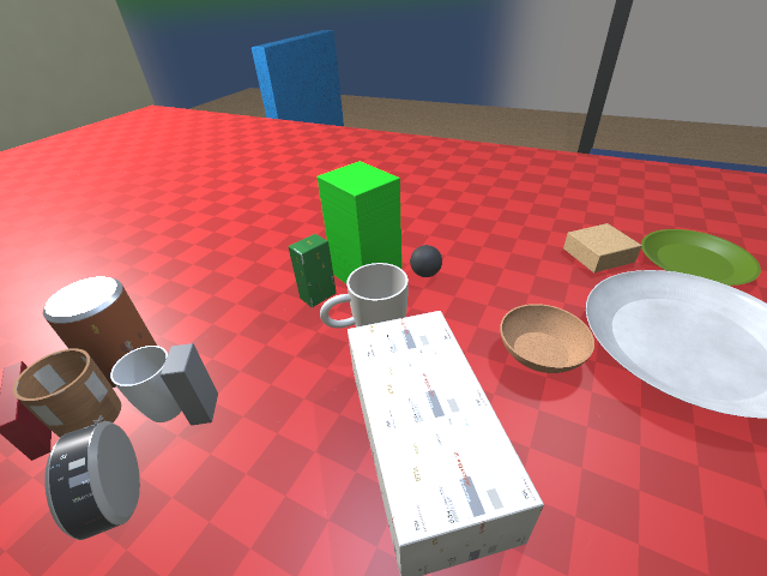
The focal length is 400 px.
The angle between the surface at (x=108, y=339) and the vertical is 0°.
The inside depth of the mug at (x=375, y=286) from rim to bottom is 2.6 in.
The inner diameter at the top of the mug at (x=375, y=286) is 2.7 in.
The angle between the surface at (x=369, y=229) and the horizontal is 90°.
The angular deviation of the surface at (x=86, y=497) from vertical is 37°.
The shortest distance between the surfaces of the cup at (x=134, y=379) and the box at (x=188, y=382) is 0.2 in.
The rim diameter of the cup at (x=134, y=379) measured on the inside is 1.9 in.
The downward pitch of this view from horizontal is 38°.
